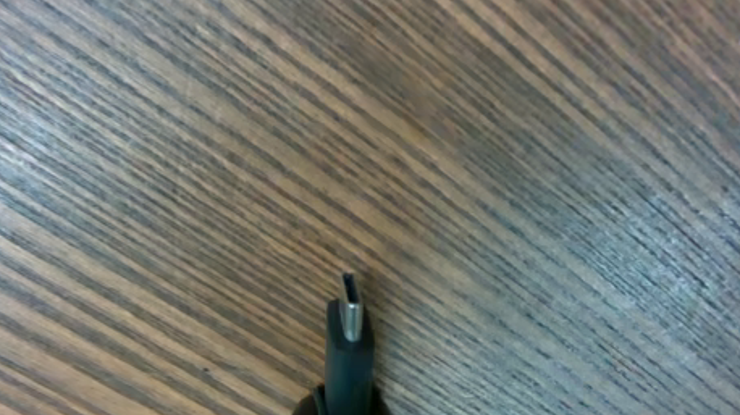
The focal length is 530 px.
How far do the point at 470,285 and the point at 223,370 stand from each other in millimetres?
45

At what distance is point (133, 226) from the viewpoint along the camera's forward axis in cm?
7.8

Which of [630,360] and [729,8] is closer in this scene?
[729,8]

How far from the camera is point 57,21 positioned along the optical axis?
6.7cm

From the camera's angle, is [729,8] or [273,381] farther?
[273,381]

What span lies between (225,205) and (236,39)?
2.4 centimetres

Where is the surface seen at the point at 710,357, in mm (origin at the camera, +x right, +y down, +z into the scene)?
(56, 25, 87)

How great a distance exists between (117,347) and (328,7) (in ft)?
0.216

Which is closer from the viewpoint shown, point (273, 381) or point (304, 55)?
point (304, 55)

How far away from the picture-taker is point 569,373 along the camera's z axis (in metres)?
0.088

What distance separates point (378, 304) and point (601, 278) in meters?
0.034

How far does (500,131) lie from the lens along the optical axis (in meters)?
0.072

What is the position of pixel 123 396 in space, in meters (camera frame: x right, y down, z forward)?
(-0.045, 0.034, 0.092)

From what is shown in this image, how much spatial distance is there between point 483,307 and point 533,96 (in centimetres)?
3.3

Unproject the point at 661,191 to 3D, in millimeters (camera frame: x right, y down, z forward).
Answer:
(41, -2, 76)

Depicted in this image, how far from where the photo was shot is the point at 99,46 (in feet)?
0.224

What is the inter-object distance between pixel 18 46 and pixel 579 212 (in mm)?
81

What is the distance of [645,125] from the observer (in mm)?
72

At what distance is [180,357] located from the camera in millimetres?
88

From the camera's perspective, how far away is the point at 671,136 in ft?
0.238

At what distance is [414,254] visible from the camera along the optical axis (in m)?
0.080
